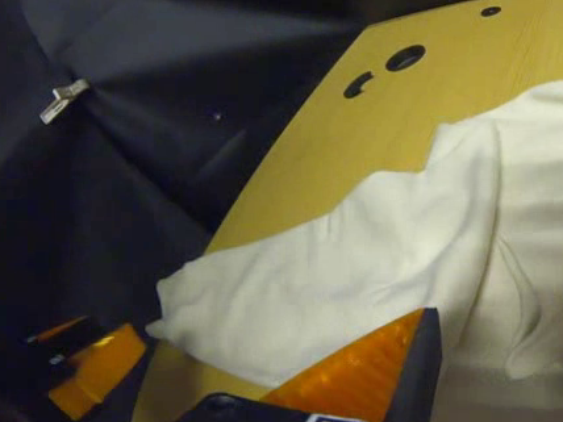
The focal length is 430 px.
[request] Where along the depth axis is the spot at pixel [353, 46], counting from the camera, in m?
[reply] Around 0.628 m
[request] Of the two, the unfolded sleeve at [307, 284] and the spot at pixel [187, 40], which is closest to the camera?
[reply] The unfolded sleeve at [307, 284]
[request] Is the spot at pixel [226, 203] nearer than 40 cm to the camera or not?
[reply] No
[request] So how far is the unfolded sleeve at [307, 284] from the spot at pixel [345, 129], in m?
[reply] Around 0.222 m
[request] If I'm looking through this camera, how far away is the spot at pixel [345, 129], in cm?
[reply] Around 47.0 cm
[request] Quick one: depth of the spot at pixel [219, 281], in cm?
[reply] Around 41.7 cm
